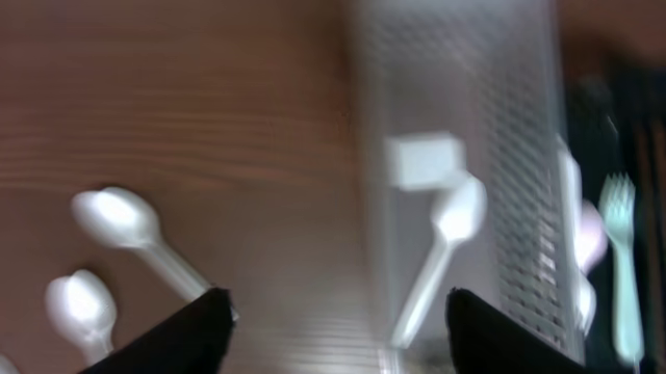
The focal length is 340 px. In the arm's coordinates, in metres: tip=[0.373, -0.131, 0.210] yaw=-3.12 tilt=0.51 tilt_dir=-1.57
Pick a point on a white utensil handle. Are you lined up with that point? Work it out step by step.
White utensil handle: at (429, 281)
Where the gripper would land: (330, 236)
Offset right in the picture ≈ 0.092 m
Offset up in the picture ≈ -0.040 m
Picture right, in the arm's axes = (cos(yaw), sin(yaw)) = (cos(-3.12), sin(-3.12)) = (-1.000, -0.022)
Picture up, in the arm's axes = (-sin(yaw), cos(yaw)) = (0.022, -1.000)
Move = offset right · picture right + offset up · picture up = 0.092 · (-1.000, -0.022) + (-0.040) · (0.022, -1.000) = (-0.093, 0.038) m
Target = tip + move = (0.373, -0.131) + (-0.093, 0.038) = (0.280, -0.093) m
Length of the move = √((-0.093)² + 0.038²) = 0.100 m
Lined up (within 0.02 m)? 0.100 ≥ 0.02, so no
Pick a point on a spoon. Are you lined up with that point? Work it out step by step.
Spoon: at (79, 300)
Where the gripper would land: (330, 236)
Offset right in the picture ≈ -0.233 m
Offset up in the picture ≈ -0.063 m
Picture right, in the arm's axes = (cos(yaw), sin(yaw)) = (cos(-3.12), sin(-3.12)) = (-1.000, -0.022)
Picture up, in the arm's axes = (-sin(yaw), cos(yaw)) = (0.022, -1.000)
Move = offset right · picture right + offset up · picture up = -0.233 · (-1.000, -0.022) + (-0.063) · (0.022, -1.000) = (0.232, 0.068) m
Target = tip + move = (0.373, -0.131) + (0.232, 0.068) = (0.605, -0.063) m
Length of the move = √(0.232² + 0.068²) = 0.242 m
Lined up (within 0.02 m)? 0.242 ≥ 0.02, so no
